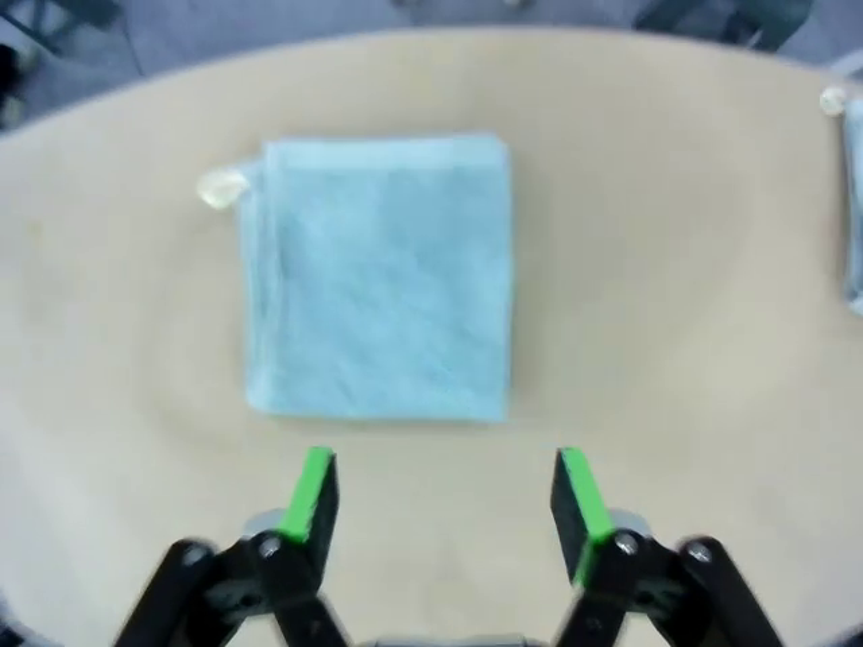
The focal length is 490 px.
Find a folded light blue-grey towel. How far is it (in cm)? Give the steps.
Location: (383, 278)
Edge pixels: (373, 140), (379, 419)
Apparent size = sqrt((379 - 373)^2 + (419 - 140)^2) = 279 px
True size: about 17.8 cm
Distance from the camera = focal length * true size / apparent size = 490 * 17.8 / 279 = 31.3 cm
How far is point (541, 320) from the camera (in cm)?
31.4
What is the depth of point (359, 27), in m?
1.110
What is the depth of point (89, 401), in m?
0.341
